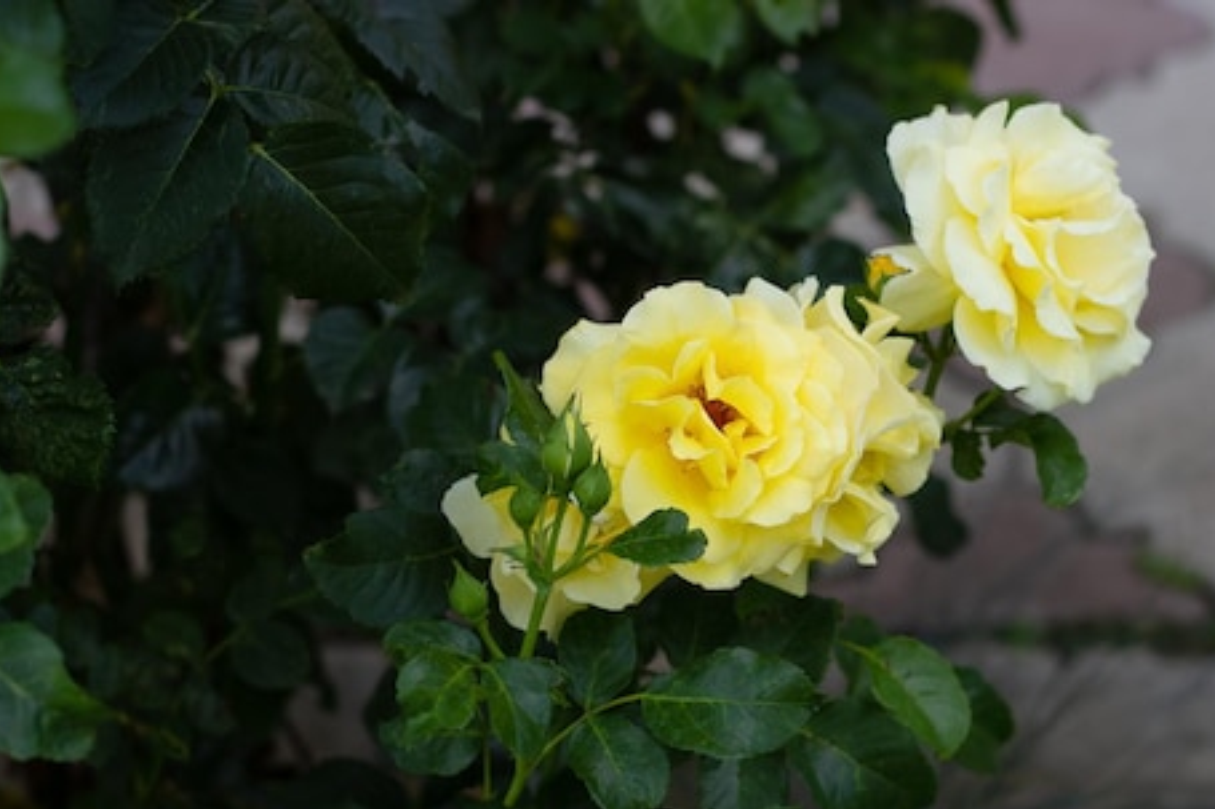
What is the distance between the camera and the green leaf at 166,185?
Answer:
72.8 cm
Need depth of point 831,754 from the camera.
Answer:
76.8 cm
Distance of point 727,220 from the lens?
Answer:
93.7 cm
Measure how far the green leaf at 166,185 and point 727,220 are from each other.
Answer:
24.3 cm
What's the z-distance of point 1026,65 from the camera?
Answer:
188.3 cm
